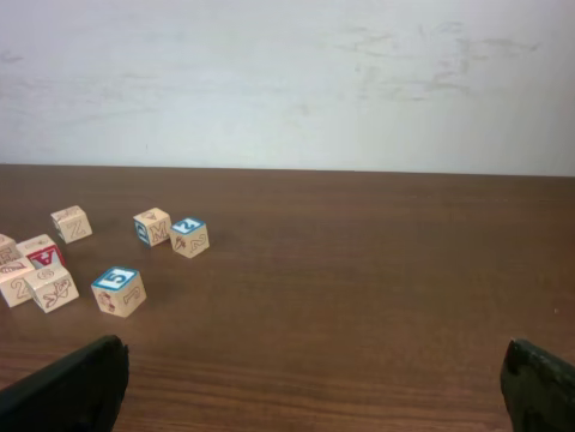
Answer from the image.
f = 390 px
Measure the straight-line distance from the spot at pixel (53, 113) to the spot at pixel (480, 382). I need it in millimeters. Leave out the unit.

715

What's the spatial distance between the spot at pixel (462, 139) and the spot at pixel (143, 198) (millimeters)? Leave out the unit.

484

nearer the camera? the spot at pixel (362, 259) or the spot at pixel (480, 382)

spot at pixel (480, 382)

How far away from the viewer does the spot at pixel (143, 198) sit (millimeters)? Leave out the unit.

571

